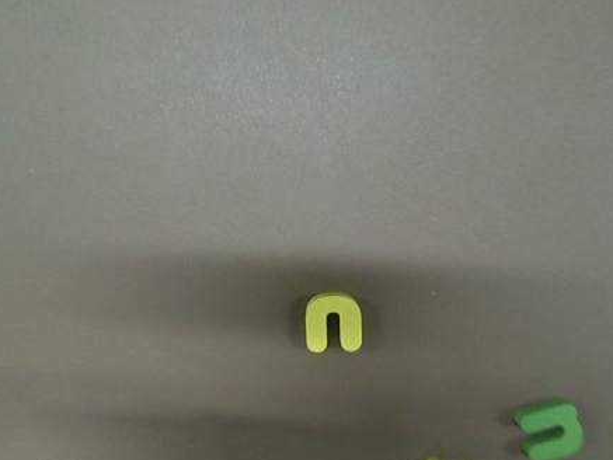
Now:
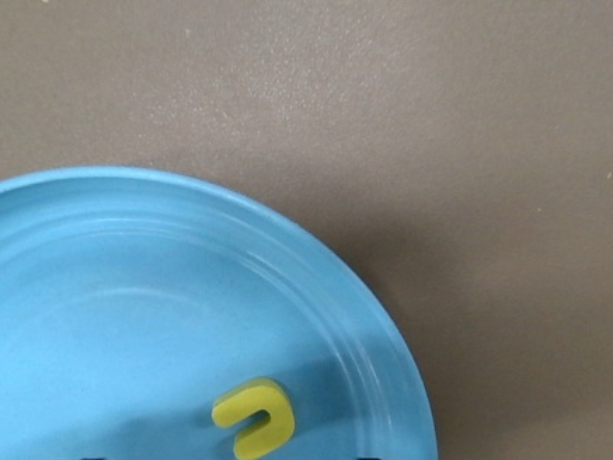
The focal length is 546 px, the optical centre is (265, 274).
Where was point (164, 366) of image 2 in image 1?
out of view
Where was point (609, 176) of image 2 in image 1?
[29, 172]
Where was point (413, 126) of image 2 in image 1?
out of view
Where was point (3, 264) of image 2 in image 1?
out of view
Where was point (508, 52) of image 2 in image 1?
out of view
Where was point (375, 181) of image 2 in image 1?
out of view
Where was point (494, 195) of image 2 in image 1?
out of view
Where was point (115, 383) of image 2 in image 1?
out of view
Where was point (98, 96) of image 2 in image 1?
out of view
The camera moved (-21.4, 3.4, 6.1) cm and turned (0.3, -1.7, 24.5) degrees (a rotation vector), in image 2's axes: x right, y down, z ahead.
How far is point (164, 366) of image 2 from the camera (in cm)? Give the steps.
In image 1: out of view, so can't triangulate
Depth by eye: about 18.0 cm
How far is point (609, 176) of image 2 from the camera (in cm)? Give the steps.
In image 1: (29, 172)
Lens distortion: small
With the camera's turn undone = (29, 172) rotated by (-0.3, 1.7, -24.5) degrees = (28, 278)
Disparity in x = 28 - 609 = -581 px
Pixels from centre = 28 - 265 = -237 px
Depth = (focal length * move right - pixels from centre * move ahead) / disparity = (546 * (-21.4) - (-237) * 6.1) / (-581) = (-11684.4 - (-1445.7)) / (-581) = -10238.7 / (-581) = 17.6 cm
